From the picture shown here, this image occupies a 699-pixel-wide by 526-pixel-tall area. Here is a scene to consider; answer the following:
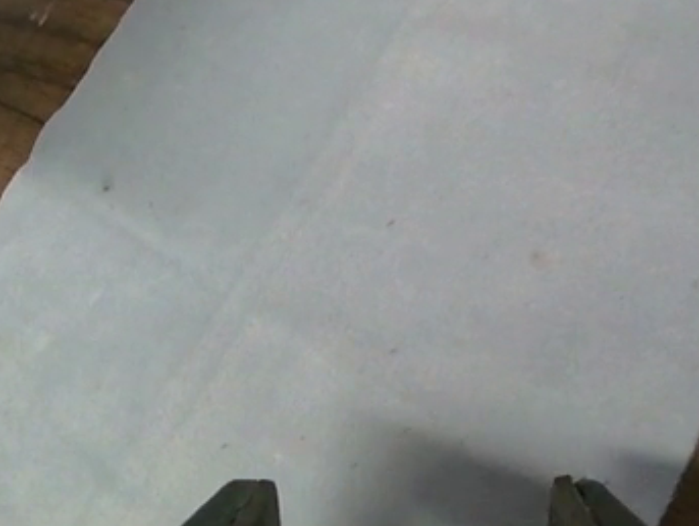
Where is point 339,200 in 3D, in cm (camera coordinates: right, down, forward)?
(-0.2, -1.0, 13.2)

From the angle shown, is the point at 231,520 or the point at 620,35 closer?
the point at 231,520

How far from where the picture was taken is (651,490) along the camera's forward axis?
0.322 feet

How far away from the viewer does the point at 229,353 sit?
0.428 feet

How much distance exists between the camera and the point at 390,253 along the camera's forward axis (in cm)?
12.5

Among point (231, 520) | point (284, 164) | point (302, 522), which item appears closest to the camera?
point (231, 520)

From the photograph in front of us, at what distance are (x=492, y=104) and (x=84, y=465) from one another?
8.9cm

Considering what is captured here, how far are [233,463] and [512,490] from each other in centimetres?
4.3

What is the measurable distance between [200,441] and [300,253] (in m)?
0.03

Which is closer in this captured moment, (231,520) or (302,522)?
(231,520)

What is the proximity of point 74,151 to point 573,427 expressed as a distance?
111 mm

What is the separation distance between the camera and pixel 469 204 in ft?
0.40

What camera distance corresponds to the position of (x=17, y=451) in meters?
0.14

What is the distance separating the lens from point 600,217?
11.3 cm

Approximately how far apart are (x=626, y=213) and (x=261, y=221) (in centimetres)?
6.0

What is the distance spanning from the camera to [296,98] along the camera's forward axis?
14.3 centimetres

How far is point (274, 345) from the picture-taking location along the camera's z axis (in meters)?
0.13

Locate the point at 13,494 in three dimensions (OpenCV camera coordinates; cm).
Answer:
(-5.6, 3.9, 13.8)

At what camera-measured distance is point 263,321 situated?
0.13 m

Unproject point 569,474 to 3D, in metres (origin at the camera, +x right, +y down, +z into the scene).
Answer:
(0.029, 0.028, 0.103)

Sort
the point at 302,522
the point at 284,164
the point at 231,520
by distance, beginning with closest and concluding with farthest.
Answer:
the point at 231,520 → the point at 302,522 → the point at 284,164

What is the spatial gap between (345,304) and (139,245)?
0.04 m
